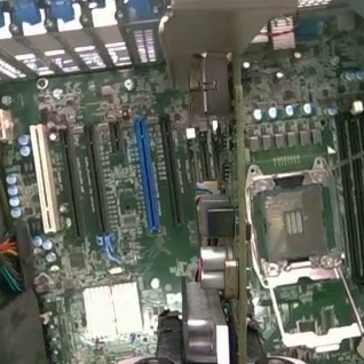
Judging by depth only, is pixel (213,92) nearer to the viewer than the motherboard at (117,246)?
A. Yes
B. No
A

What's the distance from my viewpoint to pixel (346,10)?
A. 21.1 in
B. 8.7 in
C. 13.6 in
C

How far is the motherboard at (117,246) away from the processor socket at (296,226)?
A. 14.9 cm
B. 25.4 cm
A

